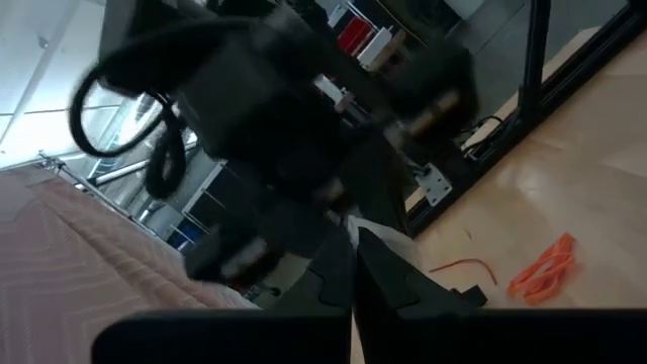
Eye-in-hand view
the spot at 567,129 depth (from camera) (inches): 18.4
the spot at 532,288 vs the spot at 67,31 nearer camera: spot at 532,288
the spot at 343,239 distance to camera (inches): 3.7
range to the spot at 561,188 (inches): 15.7
the spot at 518,16 z-depth (inches): 149.4
